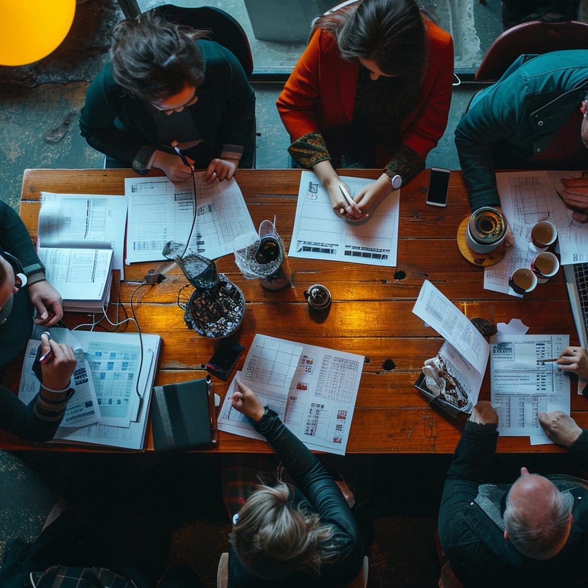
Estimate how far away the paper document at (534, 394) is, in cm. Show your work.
Opposite edges: (531, 335), (531, 445)
True size ~ 37.8 cm
Size in the image = 445 - 335 = 110 px
Focal length ~ 510 px
Distance from the camera = focal length * true size / size in the image = 510 * 37.8 / 110 = 175.3 cm
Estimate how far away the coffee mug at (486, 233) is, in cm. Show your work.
Opposite edges: (486, 206), (486, 253)
True size ~ 16.6 cm
Size in the image = 253 - 206 = 47 px
Distance from the camera = focal length * true size / size in the image = 510 * 16.6 / 47 = 180.1 cm
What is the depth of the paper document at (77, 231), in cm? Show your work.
Opposite edges: (37, 232), (125, 232)
True size ~ 31.8 cm
Size in the image = 125 - 37 = 88 px
Distance from the camera = focal length * true size / size in the image = 510 * 31.8 / 88 = 184.3 cm
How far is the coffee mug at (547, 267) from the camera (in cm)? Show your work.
Opposite edges: (531, 269), (557, 255)
True size ~ 10.4 cm
Size in the image = sqrt((557 - 531)**2 + (269 - 255)**2) = 30 px
Distance from the camera = focal length * true size / size in the image = 510 * 10.4 / 30 = 176.8 cm
